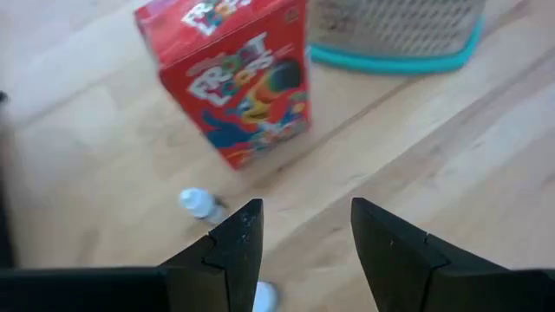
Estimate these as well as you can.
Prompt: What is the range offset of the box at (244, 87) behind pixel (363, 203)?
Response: 51 mm

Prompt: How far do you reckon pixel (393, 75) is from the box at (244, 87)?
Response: 154 mm

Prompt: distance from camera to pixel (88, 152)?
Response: 275 mm

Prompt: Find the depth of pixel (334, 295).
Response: 185 mm

